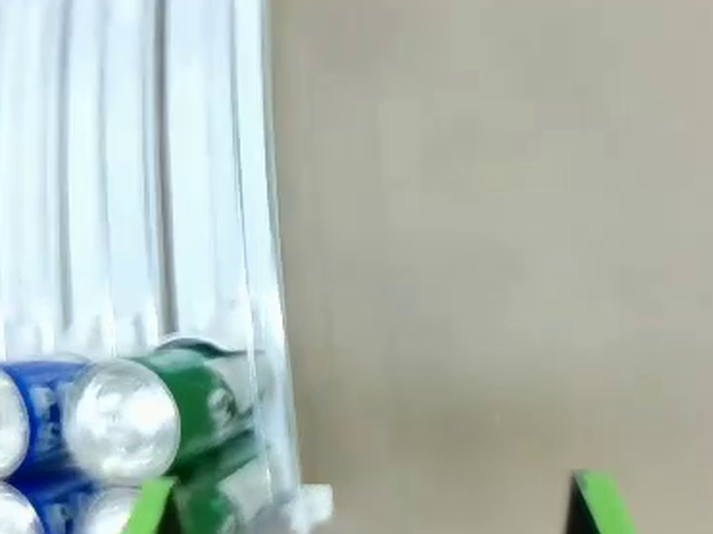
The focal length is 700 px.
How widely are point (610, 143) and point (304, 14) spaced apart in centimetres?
19.6

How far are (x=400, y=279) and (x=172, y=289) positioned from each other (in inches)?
5.40

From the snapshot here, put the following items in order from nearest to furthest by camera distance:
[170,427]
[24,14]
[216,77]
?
[170,427], [216,77], [24,14]

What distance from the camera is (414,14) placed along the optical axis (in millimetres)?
393

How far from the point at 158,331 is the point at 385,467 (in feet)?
0.513

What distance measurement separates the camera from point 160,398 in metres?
0.263

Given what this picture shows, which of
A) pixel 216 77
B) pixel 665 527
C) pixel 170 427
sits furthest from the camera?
pixel 216 77

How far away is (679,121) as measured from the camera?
0.364 meters

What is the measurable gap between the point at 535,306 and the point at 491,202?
6.3 centimetres

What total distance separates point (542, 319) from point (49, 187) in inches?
12.59

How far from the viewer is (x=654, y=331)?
36.4 cm

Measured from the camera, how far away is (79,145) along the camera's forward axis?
0.424 metres

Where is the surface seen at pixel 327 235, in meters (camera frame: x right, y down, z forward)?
(-0.017, -0.018, 0.398)

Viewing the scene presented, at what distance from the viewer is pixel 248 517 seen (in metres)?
0.326

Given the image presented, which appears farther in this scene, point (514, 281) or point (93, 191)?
point (93, 191)

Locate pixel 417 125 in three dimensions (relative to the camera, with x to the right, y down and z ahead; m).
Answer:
(0.035, -0.080, 0.391)

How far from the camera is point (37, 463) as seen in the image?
29.4cm

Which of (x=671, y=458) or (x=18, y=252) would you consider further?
(x=18, y=252)

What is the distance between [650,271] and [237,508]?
25.1 centimetres

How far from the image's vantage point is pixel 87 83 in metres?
0.425

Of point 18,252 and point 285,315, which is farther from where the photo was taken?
point 18,252

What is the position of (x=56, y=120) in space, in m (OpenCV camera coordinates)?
(-0.199, -0.097, 0.429)

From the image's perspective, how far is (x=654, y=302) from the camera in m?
0.364
